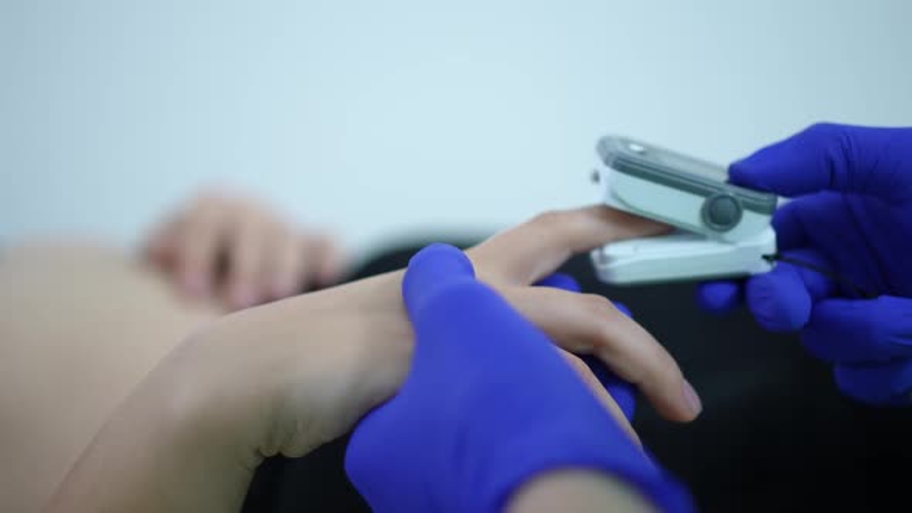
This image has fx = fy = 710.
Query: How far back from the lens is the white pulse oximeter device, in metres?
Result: 0.217
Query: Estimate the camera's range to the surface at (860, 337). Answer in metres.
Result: 0.222
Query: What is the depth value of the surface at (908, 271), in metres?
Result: 0.234
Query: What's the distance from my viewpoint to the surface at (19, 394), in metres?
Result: 0.236
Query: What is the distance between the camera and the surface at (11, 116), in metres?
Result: 0.298
